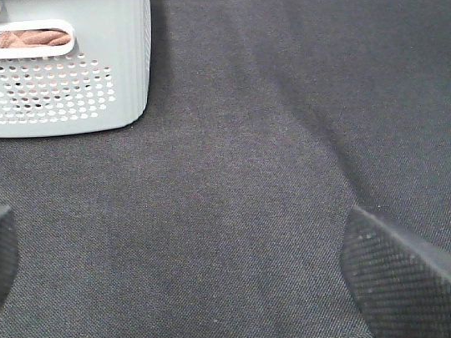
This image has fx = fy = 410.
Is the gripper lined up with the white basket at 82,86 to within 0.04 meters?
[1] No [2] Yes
1
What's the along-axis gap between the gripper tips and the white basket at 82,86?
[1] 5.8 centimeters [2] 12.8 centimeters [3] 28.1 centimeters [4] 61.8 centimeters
3
